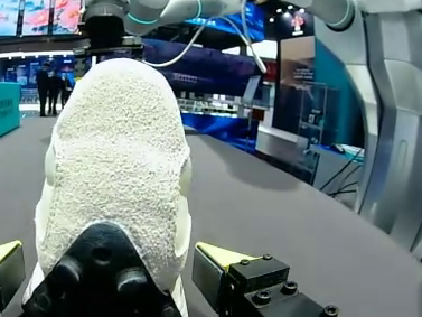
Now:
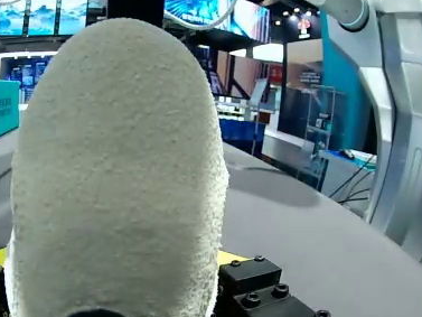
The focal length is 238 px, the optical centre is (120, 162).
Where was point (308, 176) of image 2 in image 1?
[301, 171]
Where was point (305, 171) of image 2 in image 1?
[298, 166]
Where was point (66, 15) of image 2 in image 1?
[60, 14]
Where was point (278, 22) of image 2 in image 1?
[271, 20]
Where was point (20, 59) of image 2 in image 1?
[14, 60]
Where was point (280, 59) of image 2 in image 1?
[274, 56]
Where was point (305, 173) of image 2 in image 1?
[298, 167]
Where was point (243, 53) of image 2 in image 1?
[237, 50]
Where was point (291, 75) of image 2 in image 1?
[285, 72]
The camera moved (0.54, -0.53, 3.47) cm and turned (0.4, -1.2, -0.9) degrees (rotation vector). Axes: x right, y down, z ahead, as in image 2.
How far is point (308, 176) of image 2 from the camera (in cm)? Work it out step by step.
In image 1: (301, 171)
Lens distortion: too large to triangulate
Estimated depth: about 190.6 cm
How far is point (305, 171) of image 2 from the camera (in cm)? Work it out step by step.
In image 1: (298, 166)
Lens distortion: too large to triangulate
Estimated depth: about 205.3 cm
